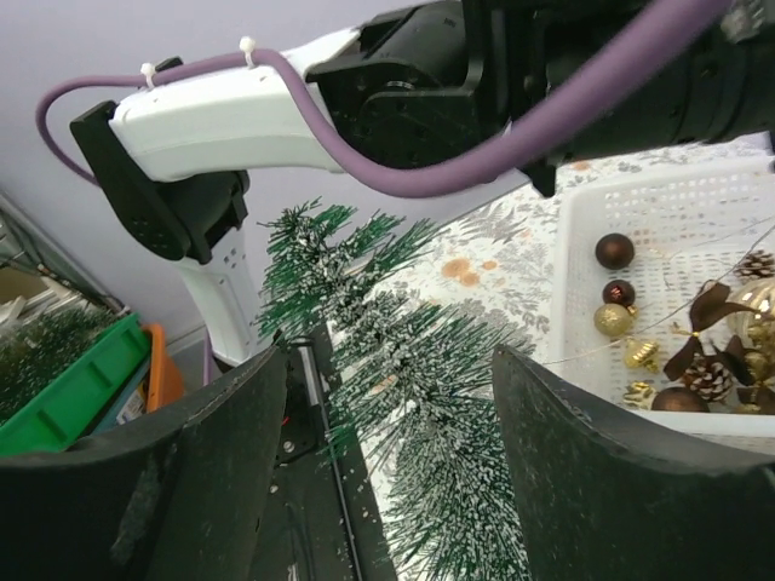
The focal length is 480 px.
If you stood behind the camera looking the way it points, which hand would be on the side of the pinecone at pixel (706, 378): right or left?

right

If rows were numbered upward starting from the bottom edge, which of the brown ball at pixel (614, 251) or the pinecone would be in a lower-numbered row?

the pinecone

Would the gold bauble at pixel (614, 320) appear on the left or right if this photo were shown unmirrored?

right

